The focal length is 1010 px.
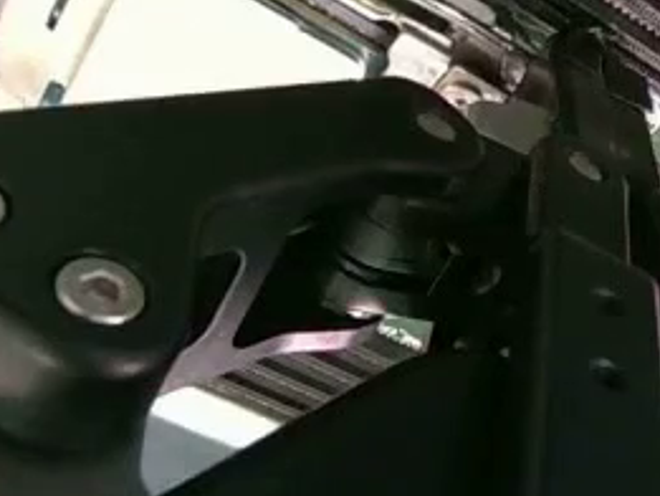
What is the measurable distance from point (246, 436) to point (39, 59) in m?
0.111

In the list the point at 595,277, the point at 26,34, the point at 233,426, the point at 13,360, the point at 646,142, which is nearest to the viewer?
the point at 13,360

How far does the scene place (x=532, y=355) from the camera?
8.2cm

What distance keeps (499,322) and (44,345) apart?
1.69 inches

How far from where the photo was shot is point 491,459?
0.079 metres

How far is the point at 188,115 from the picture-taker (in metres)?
0.098

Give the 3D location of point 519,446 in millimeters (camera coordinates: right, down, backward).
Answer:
(14, 14, -74)

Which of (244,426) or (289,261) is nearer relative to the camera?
(289,261)

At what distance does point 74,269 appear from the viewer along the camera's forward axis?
0.078 m

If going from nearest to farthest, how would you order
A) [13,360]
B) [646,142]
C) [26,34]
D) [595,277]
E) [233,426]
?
[13,360] < [595,277] < [646,142] < [26,34] < [233,426]

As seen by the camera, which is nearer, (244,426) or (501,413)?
(501,413)

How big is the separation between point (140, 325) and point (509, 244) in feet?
0.145

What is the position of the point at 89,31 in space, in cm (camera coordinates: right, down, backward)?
(-3.7, -3.4, -16.1)

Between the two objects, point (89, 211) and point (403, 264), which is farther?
point (403, 264)

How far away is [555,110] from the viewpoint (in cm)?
13.5

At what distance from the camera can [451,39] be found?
15.4cm

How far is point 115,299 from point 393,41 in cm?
8.9

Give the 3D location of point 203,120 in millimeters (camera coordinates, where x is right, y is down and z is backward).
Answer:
(-12, -12, -99)

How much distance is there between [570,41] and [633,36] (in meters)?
0.011

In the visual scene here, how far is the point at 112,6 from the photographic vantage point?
0.156m

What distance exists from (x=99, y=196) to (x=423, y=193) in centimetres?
3.6

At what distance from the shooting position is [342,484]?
2.94 inches

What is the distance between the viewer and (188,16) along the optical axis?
0.154m
